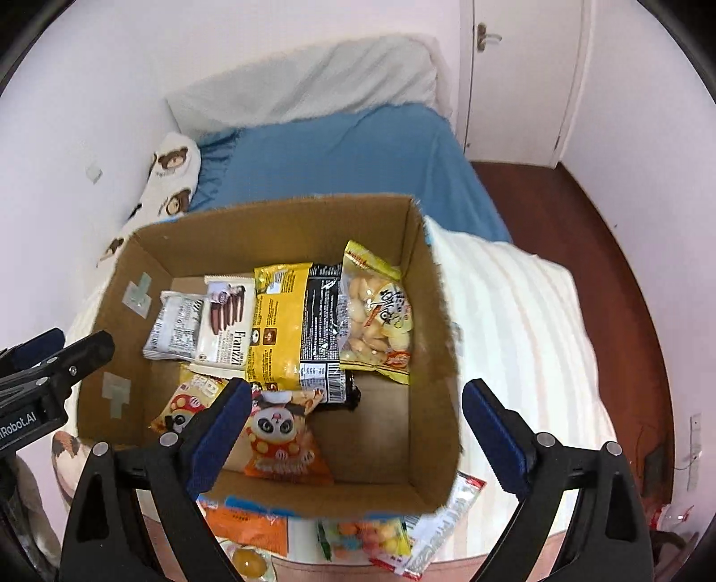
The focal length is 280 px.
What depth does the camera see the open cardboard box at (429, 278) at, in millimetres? 220 mm
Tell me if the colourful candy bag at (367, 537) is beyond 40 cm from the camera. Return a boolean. false
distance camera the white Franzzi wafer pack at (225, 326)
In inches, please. 11 in
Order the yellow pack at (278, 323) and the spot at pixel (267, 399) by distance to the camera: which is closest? the spot at pixel (267, 399)
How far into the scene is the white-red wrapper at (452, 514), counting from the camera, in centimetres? 21 cm
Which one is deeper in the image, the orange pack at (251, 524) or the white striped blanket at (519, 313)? the white striped blanket
